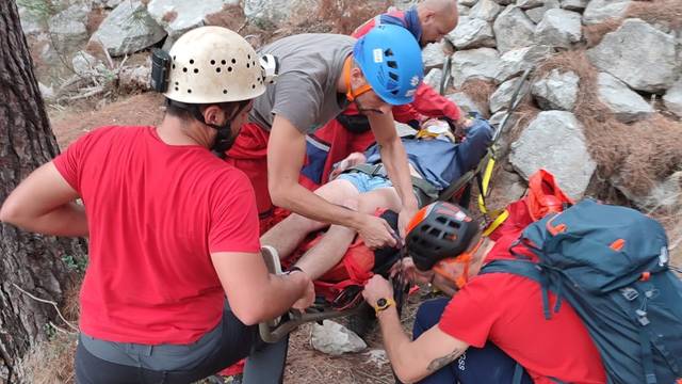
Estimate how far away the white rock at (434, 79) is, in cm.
652.7
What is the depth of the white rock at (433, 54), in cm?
676.6
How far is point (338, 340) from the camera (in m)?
3.921
